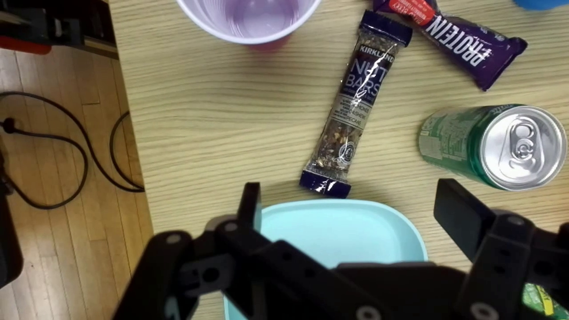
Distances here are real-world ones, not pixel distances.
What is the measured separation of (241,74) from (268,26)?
0.049 meters

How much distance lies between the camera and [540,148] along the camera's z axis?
0.205m

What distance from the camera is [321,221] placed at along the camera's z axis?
1.041 feet

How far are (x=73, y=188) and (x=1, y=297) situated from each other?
512mm

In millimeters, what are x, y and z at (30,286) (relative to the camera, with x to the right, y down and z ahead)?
(-930, 462, 1188)

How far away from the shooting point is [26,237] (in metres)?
1.153

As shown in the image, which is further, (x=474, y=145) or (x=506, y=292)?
(x=474, y=145)

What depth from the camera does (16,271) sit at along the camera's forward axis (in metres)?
0.241

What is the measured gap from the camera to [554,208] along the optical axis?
1.049ft

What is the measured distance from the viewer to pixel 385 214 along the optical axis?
30.5cm

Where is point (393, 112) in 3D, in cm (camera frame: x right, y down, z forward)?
(10.1, -4.5, 30.8)

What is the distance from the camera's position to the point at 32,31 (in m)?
0.259

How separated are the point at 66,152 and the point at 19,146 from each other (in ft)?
0.511

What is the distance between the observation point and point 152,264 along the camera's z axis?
0.316ft

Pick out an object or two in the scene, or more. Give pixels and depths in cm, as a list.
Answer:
- nut bar (350,97): 28.1 cm
- purple protein bar (462,44): 27.7 cm
- green can (522,149): 20.4 cm

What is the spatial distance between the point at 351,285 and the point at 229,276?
55 mm

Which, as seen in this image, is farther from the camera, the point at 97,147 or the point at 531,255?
the point at 97,147
